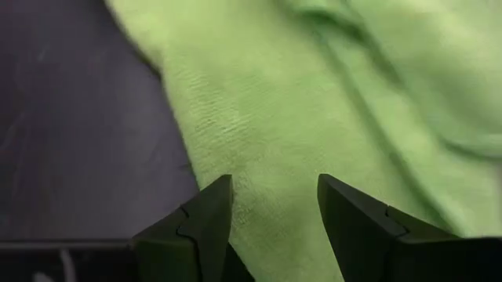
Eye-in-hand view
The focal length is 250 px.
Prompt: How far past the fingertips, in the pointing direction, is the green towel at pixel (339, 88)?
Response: Something like 4.8 centimetres.

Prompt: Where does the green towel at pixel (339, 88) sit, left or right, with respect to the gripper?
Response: Easy: right.

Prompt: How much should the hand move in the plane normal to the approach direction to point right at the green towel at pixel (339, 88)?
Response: Move the gripper 3.8 centimetres to the right and 3.6 centimetres up.

